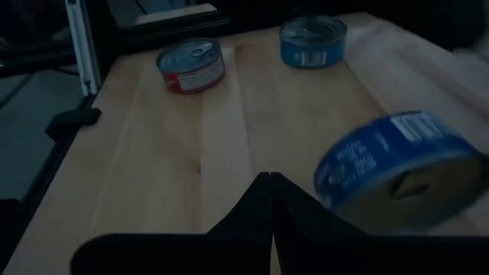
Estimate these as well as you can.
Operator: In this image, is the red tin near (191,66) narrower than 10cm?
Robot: yes
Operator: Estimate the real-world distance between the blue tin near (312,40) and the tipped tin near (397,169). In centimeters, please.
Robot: Best guess: 23.3cm.
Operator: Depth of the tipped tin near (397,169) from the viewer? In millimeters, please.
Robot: The camera is 104mm from the tipped tin near (397,169).
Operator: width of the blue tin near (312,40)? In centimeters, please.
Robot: Roughly 7.6cm.
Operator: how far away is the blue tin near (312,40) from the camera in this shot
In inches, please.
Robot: About 11.6in from the camera.
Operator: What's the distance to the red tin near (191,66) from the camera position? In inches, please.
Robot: Approximately 11.5in.
